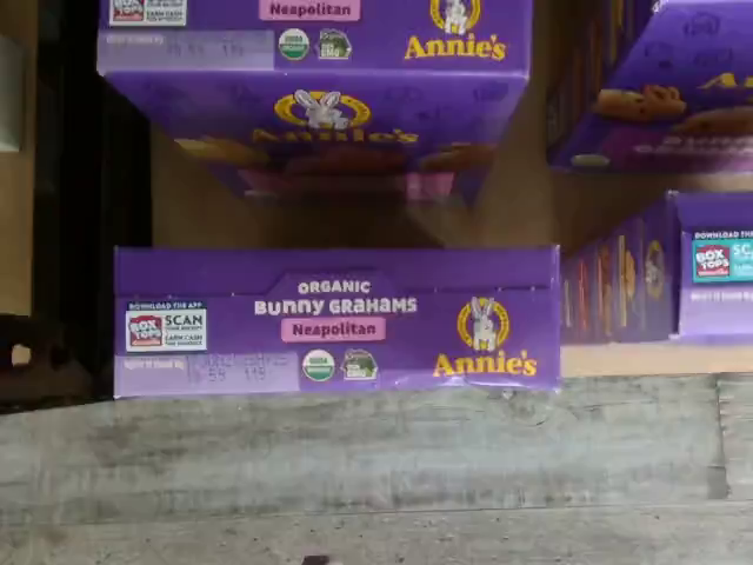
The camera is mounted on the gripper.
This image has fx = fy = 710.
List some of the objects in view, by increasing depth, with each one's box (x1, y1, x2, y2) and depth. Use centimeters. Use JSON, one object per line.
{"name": "purple cracker box", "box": [561, 192, 753, 344], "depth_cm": 21.1}
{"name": "purple cracker box", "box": [115, 247, 560, 398], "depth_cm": 21.6}
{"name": "purple cracker box", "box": [98, 0, 533, 199], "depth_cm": 24.2}
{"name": "purple cracker box", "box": [547, 0, 753, 172], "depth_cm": 28.7}

